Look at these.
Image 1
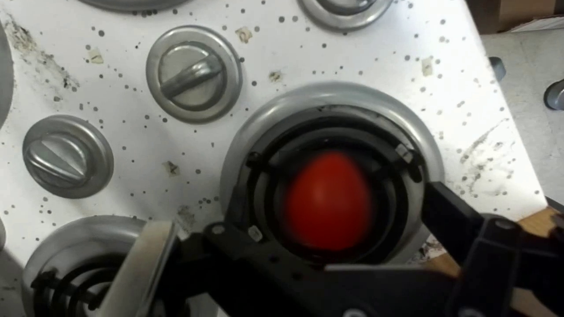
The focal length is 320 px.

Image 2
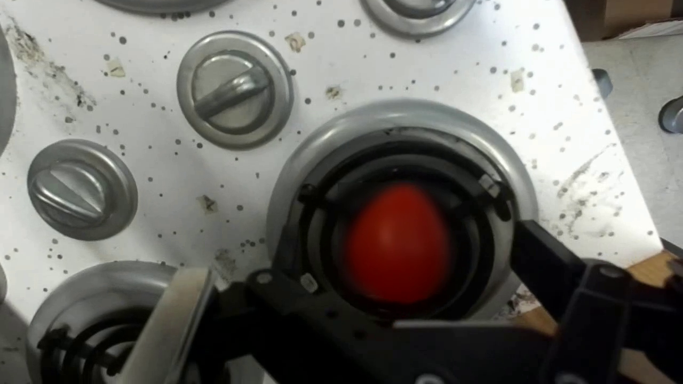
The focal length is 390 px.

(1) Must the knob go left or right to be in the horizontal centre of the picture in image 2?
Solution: right
